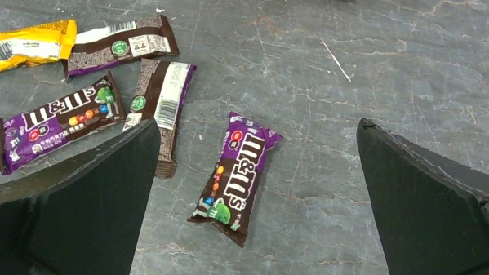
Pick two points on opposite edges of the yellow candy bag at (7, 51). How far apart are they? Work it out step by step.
Physical span ≈ 3.8 cm
Opposite edges: (4, 32), (11, 67)
Apparent span = √((11 − 4)² + (67 − 32)²) = 36 px
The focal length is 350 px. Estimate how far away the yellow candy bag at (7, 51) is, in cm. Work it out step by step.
Distance from the camera = focal length × physical span / apparent span = 350 × 3.8 / 36 = 36.9 cm
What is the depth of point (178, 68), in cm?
38.7
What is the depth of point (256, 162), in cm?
33.3
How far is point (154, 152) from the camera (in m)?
0.142
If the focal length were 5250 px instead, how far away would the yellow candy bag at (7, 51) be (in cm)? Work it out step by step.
Distance from the camera = focal length × physical span / apparent span = 5250 × 3.8 / 36 = 554.2 cm
